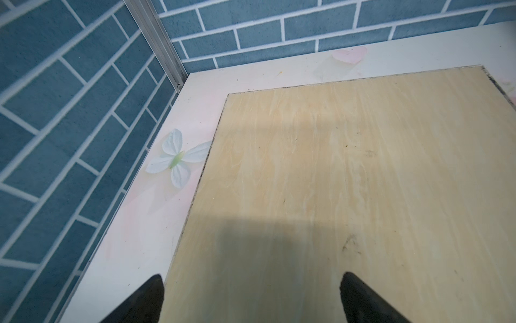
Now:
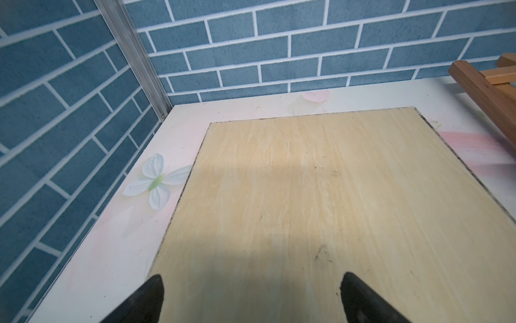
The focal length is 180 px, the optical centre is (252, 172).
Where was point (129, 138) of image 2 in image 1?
[147, 112]
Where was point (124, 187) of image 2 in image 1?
[147, 164]
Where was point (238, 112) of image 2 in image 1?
[257, 80]
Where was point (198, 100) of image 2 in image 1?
[214, 66]
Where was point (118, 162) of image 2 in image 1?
[140, 137]
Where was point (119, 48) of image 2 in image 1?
[127, 10]
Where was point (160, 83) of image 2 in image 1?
[173, 49]
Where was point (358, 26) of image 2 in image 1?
out of view
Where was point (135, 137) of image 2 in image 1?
[152, 110]
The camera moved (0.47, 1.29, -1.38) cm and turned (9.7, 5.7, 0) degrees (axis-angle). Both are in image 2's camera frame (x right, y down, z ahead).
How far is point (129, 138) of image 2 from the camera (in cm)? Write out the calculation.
Same point in image 1: (147, 112)
Lens distortion: small
With the camera's turn undone = (147, 112) rotated by (-9.7, -5.7, 0) degrees = (127, 142)
Parallax in y = 142 - 138 = 4 px, too small to triangulate
Depth by eye: about 36.4 cm
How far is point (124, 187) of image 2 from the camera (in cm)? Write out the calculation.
Same point in image 1: (147, 164)
Lens distortion: small
With the camera's turn undone = (147, 164) rotated by (-9.7, -5.7, 0) degrees = (121, 195)
Parallax in y = 195 - 187 = 8 px, too small to triangulate
Depth by eye: about 26.9 cm
